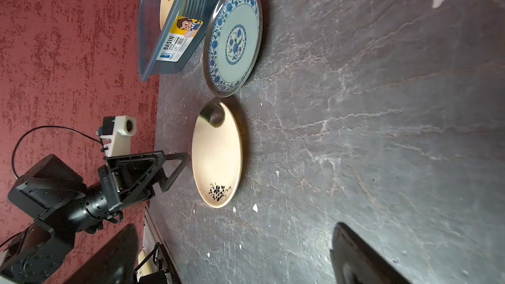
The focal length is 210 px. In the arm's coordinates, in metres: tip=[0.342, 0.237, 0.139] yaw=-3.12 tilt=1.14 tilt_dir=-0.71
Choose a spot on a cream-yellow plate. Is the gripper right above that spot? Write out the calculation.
Cream-yellow plate: pixel (217, 155)
Going straight down, the gripper lands at: (369, 204)
Gap right in the image ≈ -0.221 m
Gap up in the image ≈ 0.039 m
Image right, in the arm's axes = (cos(yaw), sin(yaw)) = (cos(-3.12), sin(-3.12)) = (-1.000, -0.022)
Image up, in the arm's axes = (-sin(yaw), cos(yaw)) = (0.022, -1.000)
Move = gap right · image right + gap up · image up = -0.221 · (-1.000, -0.022) + 0.039 · (0.022, -1.000) = (0.222, -0.034) m
Target = tip + move = (0.342, 0.237) + (0.222, -0.034) = (0.564, 0.203) m
Distance to move = √(0.222² + (-0.034)²) = 0.225 m
Lined up (within 0.02 m)? 0.225 ≥ 0.02, so no
